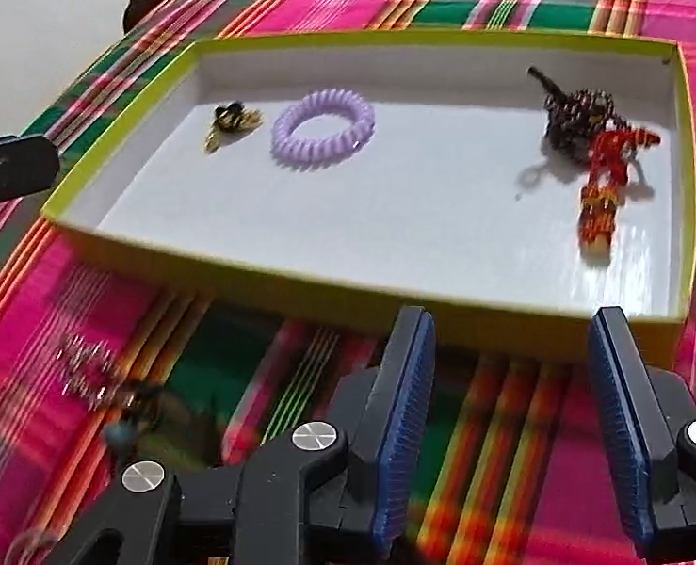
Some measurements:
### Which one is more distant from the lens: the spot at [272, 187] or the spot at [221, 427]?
The spot at [272, 187]

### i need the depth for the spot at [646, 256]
18.8 cm

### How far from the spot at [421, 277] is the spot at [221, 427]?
9.3 cm

